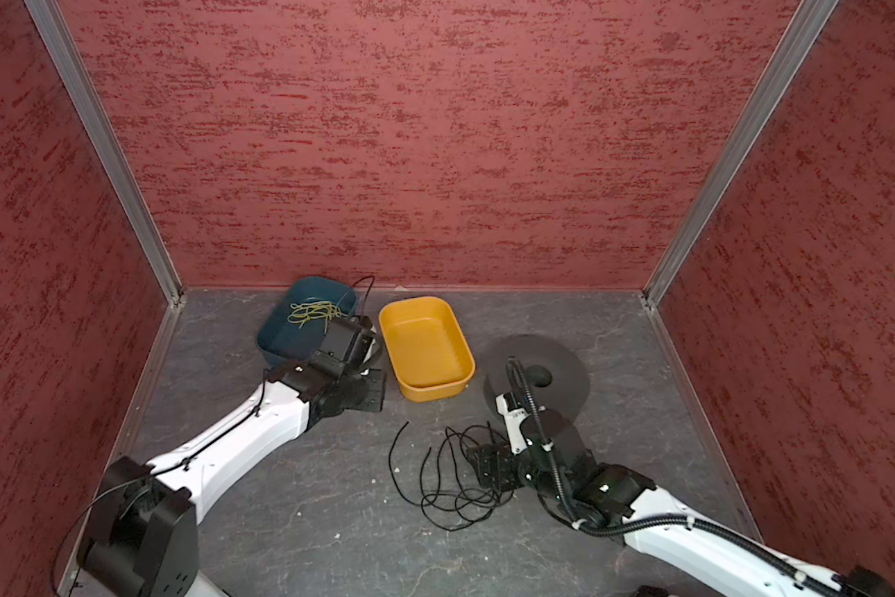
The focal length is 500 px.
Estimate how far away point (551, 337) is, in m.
1.153
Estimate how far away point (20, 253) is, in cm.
76.3
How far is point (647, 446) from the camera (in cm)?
98.3
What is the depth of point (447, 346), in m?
1.127
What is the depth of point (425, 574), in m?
0.832
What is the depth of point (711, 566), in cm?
49.0
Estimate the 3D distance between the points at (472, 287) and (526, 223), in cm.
22.2
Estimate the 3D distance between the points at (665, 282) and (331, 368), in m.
0.952
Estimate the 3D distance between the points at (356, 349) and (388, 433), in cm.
35.9
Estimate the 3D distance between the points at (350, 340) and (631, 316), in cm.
82.3
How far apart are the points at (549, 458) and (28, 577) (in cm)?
81.7
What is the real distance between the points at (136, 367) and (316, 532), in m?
0.579
